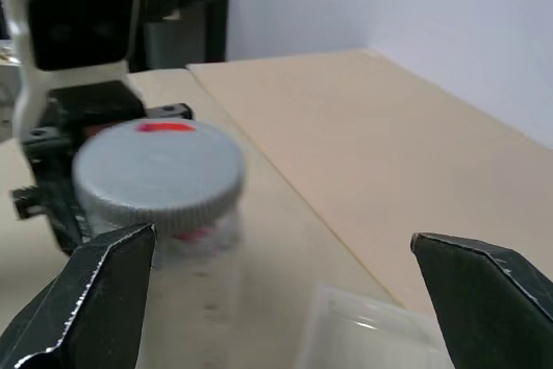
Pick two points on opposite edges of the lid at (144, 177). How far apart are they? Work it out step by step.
True size ≈ 4.9 cm
Endpoints: (73, 177), (244, 177)
Size in pixels = 244 − 73 = 171 px
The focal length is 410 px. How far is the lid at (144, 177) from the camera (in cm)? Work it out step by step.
Depth = focal length × true size / size in pixels = 410 × 4.9 / 171 = 11.7 cm
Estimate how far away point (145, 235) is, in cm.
9.6
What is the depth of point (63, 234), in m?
0.156
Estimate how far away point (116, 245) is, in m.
0.078
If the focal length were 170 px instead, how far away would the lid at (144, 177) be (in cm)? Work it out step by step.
Depth = focal length × true size / size in pixels = 170 × 4.9 / 171 = 4.9 cm
